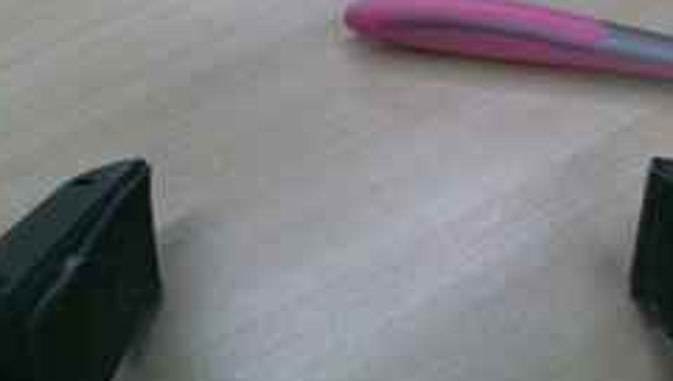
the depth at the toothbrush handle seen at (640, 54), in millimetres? I'd estimate 114mm.
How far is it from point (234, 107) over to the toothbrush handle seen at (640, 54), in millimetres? Around 79mm, point to point.
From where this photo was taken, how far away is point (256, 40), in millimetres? I'd estimate 127mm.
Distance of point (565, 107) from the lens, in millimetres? Roughly 119mm.
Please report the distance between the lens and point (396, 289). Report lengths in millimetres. Looks like 104mm.
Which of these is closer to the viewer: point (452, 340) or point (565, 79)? Going with point (452, 340).
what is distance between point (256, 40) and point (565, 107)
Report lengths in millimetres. 64mm
